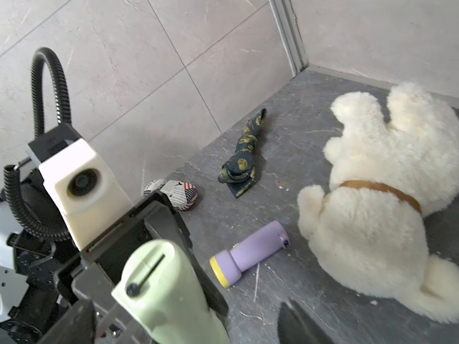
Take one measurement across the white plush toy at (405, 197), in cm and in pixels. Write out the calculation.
Physical span ~ 22.3 cm
Opposite edges: (370, 295), (441, 101)
Apparent span = sqrt((441 - 370)**2 + (295 - 101)**2) = 207 px
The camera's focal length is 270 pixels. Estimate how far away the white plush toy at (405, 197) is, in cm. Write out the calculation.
Depth = focal length * physical span / apparent span = 270 * 22.3 / 207 = 29.1 cm
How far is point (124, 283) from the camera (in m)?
0.134
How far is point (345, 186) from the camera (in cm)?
32.4
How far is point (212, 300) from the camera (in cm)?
17.3
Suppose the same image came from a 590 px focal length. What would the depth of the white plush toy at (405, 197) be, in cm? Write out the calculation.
Depth = focal length * physical span / apparent span = 590 * 22.3 / 207 = 63.6 cm
